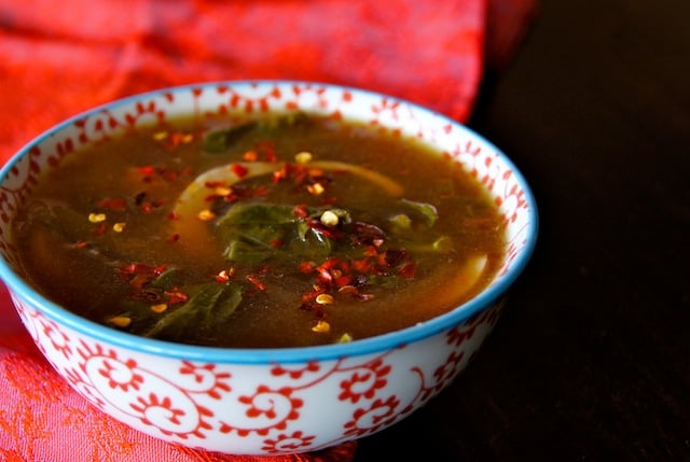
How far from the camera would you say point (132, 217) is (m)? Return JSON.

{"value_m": 0.279}

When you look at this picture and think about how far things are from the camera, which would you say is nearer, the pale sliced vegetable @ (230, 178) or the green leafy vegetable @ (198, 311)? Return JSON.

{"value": "green leafy vegetable"}

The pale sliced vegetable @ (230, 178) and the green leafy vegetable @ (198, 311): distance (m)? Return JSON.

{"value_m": 0.062}

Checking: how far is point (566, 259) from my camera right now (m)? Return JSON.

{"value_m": 0.317}

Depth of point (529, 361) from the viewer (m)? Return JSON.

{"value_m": 0.280}

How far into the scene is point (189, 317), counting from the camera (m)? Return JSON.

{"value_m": 0.241}

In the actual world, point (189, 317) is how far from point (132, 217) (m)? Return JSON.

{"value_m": 0.047}

